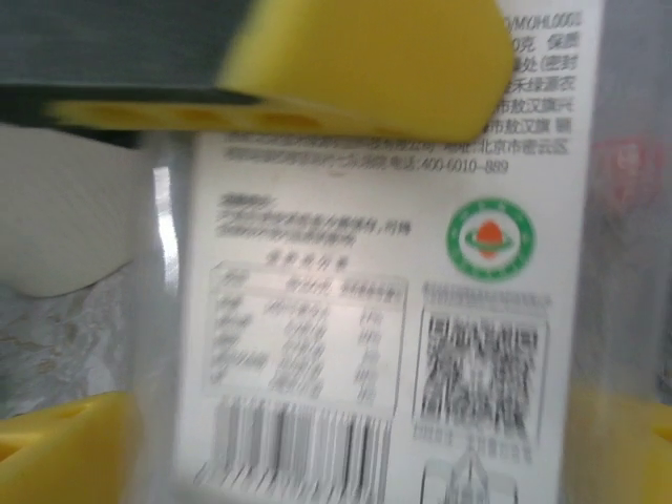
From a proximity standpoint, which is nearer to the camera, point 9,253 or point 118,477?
point 118,477

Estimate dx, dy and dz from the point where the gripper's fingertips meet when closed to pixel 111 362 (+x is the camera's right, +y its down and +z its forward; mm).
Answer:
(-207, 65, 278)

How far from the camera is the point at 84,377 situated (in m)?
0.367

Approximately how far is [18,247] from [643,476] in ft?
1.560

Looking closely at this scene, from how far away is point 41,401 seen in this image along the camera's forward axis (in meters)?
0.358

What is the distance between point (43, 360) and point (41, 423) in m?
0.397

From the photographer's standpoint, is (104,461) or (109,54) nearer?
(109,54)

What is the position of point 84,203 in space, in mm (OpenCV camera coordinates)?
(-246, -48, 395)

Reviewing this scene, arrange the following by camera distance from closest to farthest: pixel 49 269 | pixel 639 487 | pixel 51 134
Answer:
1. pixel 639 487
2. pixel 51 134
3. pixel 49 269

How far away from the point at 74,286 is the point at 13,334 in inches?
2.90

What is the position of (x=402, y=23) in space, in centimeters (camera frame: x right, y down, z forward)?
(0.8, -2.8, 5.0)

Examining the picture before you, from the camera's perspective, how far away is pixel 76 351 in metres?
0.389

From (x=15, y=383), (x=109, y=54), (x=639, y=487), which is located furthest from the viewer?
(x=15, y=383)

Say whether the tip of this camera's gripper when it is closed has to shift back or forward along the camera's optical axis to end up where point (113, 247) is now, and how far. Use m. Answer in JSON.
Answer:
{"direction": "forward", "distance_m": 0.344}

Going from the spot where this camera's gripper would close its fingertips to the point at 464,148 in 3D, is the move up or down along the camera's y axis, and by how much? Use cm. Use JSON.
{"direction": "up", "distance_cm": 5.2}

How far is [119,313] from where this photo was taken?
0.410m

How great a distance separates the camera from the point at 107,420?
0.269 ft

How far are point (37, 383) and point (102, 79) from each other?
1.428 feet

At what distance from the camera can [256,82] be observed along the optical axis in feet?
0.139

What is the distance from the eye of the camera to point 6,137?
0.325m

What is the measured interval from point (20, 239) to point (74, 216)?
1.94 inches

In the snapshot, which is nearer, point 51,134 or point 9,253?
point 51,134

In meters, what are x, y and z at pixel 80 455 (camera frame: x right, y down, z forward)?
(-0.047, 0.037, 0.074)

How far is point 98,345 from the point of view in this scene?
388 mm

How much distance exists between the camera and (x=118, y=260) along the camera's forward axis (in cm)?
44.9

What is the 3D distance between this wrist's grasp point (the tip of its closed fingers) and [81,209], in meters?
0.399

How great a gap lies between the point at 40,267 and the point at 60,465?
0.424 meters
